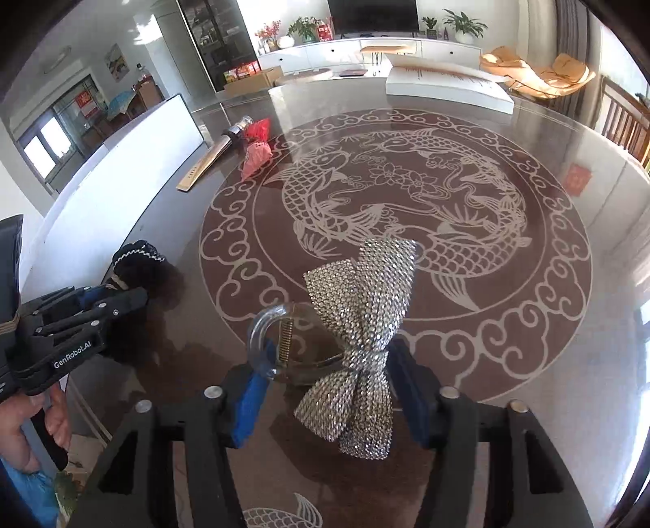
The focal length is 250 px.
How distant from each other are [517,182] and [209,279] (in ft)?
0.94

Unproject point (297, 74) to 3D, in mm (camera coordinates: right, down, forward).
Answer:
(-345, -2219, 2037)

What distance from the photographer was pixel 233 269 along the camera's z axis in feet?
0.58

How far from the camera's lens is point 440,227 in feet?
0.54

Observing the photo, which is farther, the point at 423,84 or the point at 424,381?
the point at 423,84

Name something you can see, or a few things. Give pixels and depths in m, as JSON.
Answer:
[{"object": "glittering silver bow clip", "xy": [358, 325], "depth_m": 0.098}]

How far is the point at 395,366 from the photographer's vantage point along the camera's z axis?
96 mm

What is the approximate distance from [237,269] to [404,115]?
270mm

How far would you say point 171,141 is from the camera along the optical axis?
0.890 feet

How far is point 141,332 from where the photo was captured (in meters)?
0.17

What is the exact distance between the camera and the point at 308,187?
20.8 cm

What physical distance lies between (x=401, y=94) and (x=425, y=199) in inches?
10.00

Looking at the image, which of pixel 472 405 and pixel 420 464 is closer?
pixel 472 405

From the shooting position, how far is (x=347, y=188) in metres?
0.20

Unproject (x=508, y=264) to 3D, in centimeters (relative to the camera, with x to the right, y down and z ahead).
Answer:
(12.2, -1.0, 13.8)

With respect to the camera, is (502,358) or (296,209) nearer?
(502,358)

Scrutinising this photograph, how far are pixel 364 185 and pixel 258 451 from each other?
0.21m

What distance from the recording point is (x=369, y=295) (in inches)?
3.97
